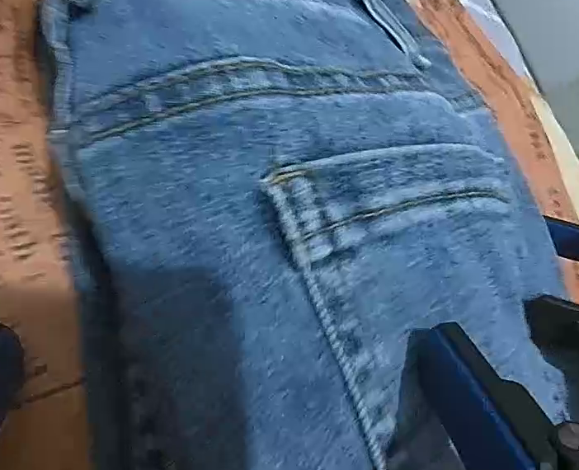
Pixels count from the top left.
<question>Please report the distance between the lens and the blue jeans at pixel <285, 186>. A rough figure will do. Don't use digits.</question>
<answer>Four inches.</answer>
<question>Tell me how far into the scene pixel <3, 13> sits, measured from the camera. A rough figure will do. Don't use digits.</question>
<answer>Six inches.</answer>
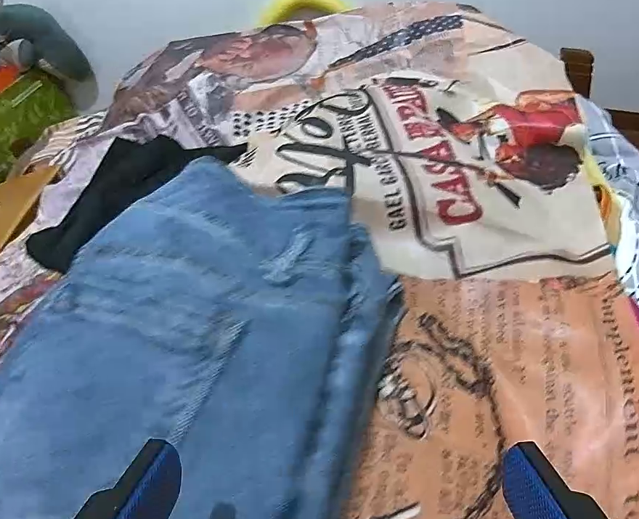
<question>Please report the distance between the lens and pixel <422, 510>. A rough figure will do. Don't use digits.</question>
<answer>Seven inches.</answer>
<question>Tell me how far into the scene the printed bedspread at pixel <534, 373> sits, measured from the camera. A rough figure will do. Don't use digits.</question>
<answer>Ten inches.</answer>
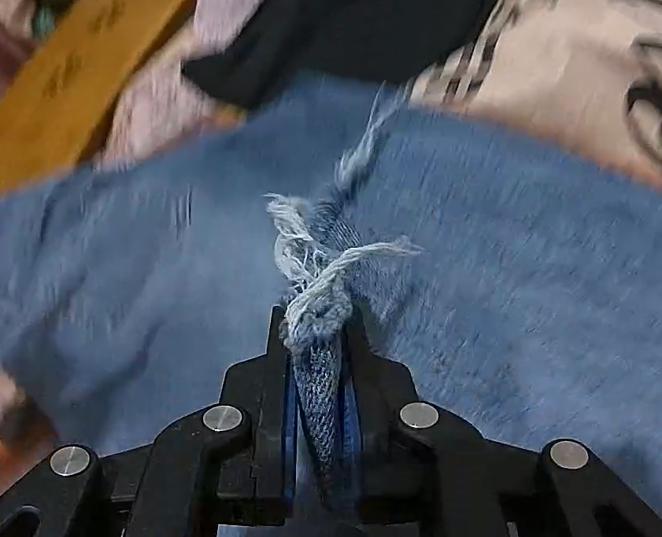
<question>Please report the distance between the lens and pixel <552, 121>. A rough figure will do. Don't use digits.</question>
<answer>Nine inches.</answer>
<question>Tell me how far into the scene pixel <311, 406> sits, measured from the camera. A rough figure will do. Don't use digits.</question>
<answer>Four inches.</answer>
